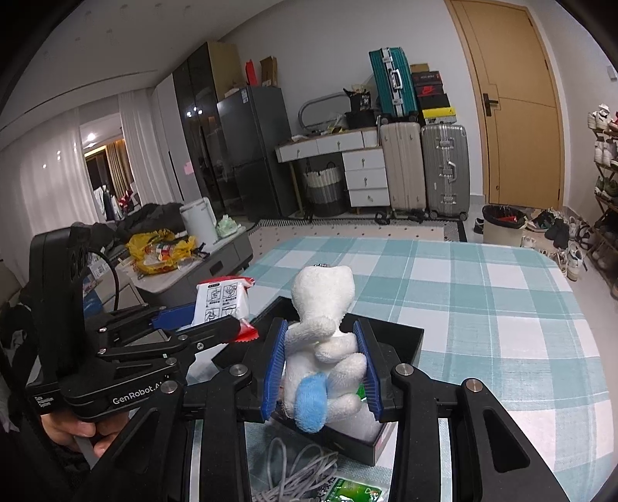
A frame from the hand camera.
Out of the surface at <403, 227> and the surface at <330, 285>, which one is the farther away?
The surface at <403, 227>.
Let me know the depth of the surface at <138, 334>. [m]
0.15 metres.
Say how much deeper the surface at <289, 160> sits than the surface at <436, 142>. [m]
0.66 metres.
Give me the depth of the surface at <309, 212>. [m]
2.27 metres.
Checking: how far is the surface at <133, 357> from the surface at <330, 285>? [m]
0.13 metres.
